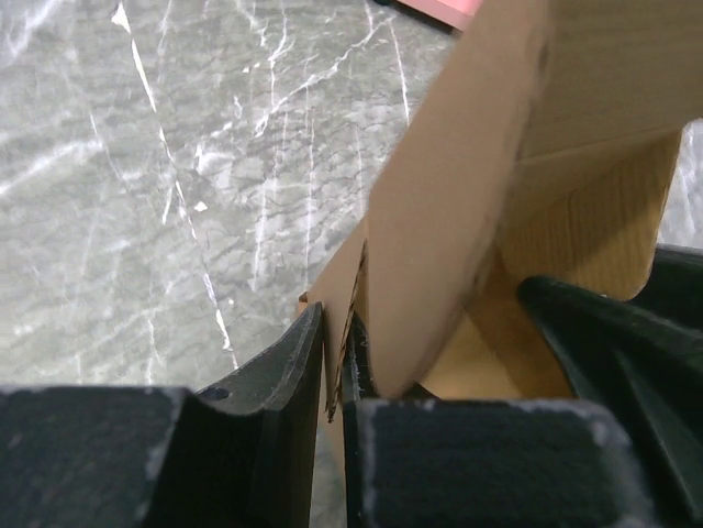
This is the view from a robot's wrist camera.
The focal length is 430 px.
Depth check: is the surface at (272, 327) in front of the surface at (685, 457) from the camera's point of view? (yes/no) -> no
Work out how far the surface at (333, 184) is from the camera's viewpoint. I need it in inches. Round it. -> 11 in
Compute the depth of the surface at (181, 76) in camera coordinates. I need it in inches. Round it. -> 11 in
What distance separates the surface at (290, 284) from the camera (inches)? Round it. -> 10 in
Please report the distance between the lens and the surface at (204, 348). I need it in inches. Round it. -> 9 in
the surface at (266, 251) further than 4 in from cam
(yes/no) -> yes
